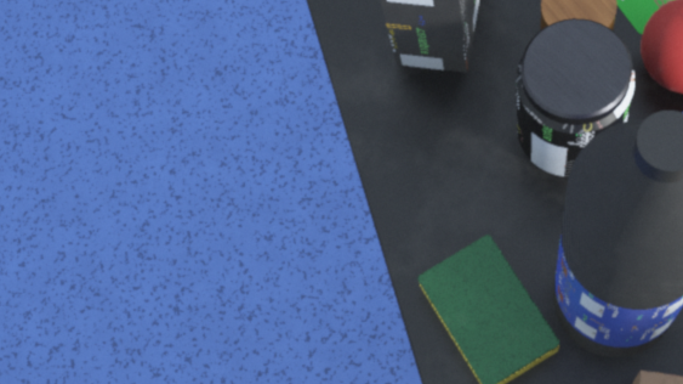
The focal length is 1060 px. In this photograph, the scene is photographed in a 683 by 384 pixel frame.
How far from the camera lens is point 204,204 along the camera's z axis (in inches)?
69.12

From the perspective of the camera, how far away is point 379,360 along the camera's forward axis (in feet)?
5.334

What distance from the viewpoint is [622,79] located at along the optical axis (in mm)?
704

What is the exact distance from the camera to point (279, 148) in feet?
5.798

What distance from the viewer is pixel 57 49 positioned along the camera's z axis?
1.896 metres

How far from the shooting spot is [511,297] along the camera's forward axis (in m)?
0.755

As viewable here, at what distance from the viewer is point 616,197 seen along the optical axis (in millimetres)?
518
